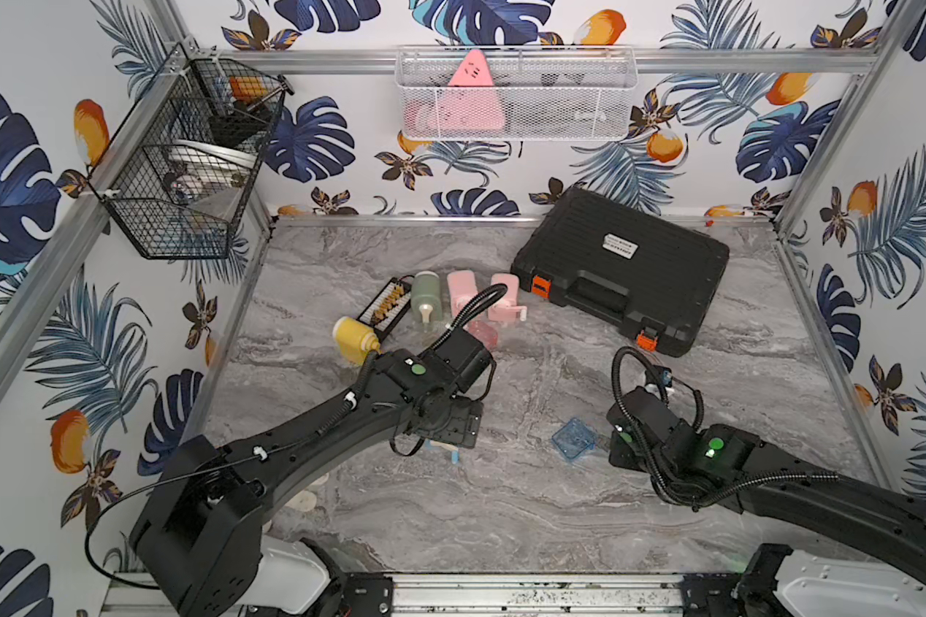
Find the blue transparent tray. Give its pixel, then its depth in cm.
(572, 437), 92.1 cm
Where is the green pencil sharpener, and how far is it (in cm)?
(428, 306), 101.9 cm
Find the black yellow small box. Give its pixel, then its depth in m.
(388, 307), 1.073 m
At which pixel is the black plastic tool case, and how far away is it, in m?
(672, 279), 1.049 m
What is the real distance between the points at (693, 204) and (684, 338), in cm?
42.2
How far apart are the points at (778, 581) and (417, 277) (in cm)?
73.3
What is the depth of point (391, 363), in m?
0.603
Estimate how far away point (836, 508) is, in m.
0.499
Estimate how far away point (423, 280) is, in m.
1.050
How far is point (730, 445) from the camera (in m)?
0.593
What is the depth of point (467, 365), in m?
0.676
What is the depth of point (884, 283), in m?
0.949
